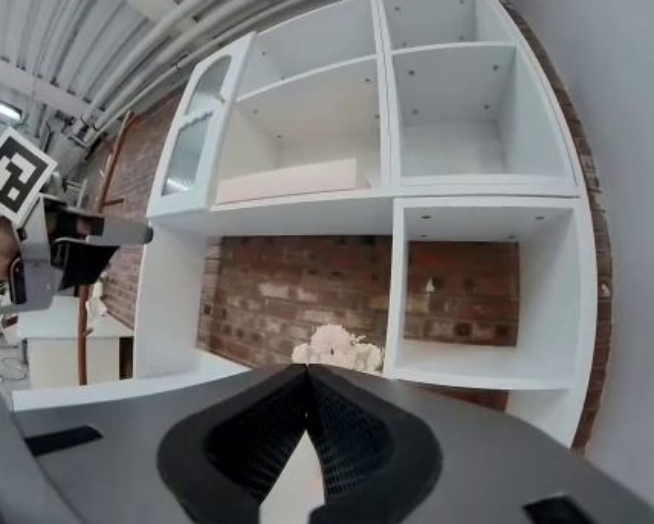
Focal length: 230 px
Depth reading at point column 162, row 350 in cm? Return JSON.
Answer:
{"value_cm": 63.3}
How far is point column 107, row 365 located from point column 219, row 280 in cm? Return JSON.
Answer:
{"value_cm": 82.6}
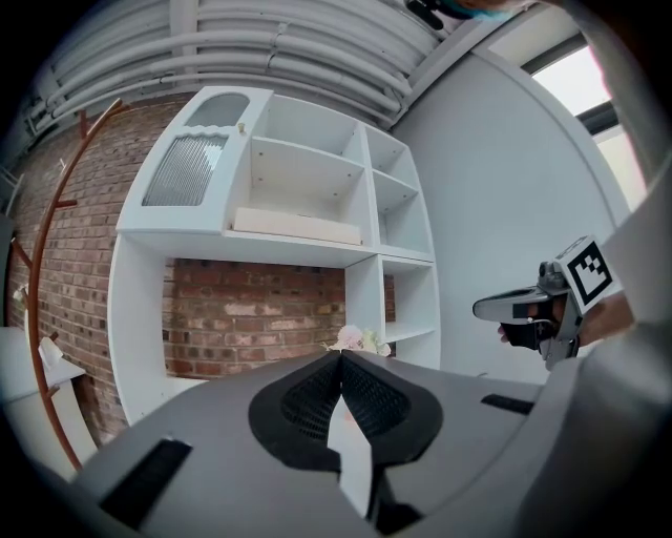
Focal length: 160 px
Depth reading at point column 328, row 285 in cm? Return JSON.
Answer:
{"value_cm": 70.5}
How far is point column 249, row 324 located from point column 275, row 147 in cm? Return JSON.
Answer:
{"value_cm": 62.1}
